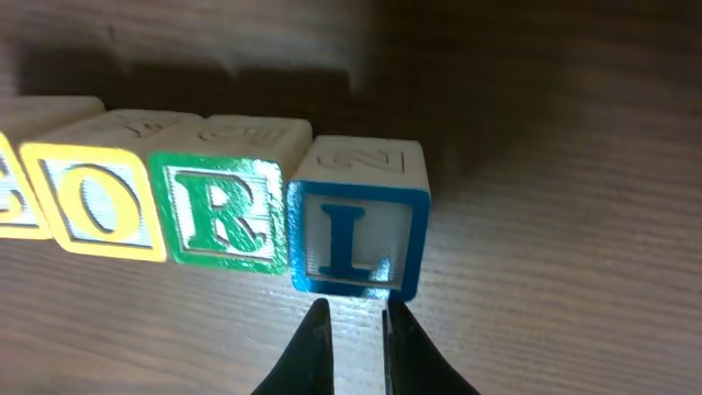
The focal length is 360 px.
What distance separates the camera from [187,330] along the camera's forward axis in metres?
0.143

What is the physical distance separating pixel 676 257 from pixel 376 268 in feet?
0.303

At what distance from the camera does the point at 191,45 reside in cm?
9.3

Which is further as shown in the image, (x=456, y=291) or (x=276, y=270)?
(x=456, y=291)

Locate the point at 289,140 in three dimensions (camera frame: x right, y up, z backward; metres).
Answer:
(-0.013, 0.013, -0.082)

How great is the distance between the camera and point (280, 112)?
98mm

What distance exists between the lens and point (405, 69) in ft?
0.292

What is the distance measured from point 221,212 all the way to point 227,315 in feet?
0.245

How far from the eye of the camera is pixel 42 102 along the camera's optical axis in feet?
0.314

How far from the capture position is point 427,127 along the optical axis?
0.311 ft

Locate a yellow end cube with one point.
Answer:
(17, 188)

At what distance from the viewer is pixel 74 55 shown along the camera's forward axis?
98 millimetres

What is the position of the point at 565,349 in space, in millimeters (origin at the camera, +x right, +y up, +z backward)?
(76, -54, -123)

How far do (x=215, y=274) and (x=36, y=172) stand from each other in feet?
0.208

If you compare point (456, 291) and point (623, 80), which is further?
point (456, 291)

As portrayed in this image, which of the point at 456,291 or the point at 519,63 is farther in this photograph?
the point at 456,291

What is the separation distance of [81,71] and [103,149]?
0.042m

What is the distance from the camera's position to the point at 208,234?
0.267ft
